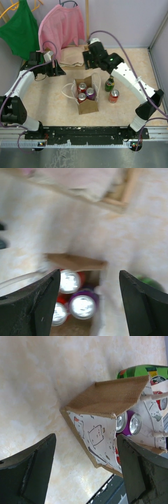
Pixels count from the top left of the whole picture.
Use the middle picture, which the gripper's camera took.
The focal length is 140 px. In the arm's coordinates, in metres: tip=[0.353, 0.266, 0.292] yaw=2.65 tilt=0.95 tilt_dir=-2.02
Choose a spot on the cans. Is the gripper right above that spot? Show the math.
Cans: pixel (81, 304)
Going straight down, the gripper lands at: (95, 268)
Gap right in the image ≈ -0.030 m
Gap up in the image ≈ -0.081 m
Image right, in the arm's axes = (cos(yaw), sin(yaw)) = (cos(2.65), sin(2.65)) = (-0.882, 0.472)
Image up, in the arm's axes = (-sin(yaw), cos(yaw)) = (-0.472, -0.882)
Move = gap right × image right + gap up × image up = -0.030 × (-0.882, 0.472) + (-0.081) × (-0.472, -0.882) = (0.065, 0.057) m
Goal = tip + move = (0.353, 0.266) + (0.065, 0.057) = (0.418, 0.323) m
Length of the move = √(0.065² + 0.057²) = 0.086 m
Lined up (within 0.02 m)? 0.086 ≥ 0.02, so no
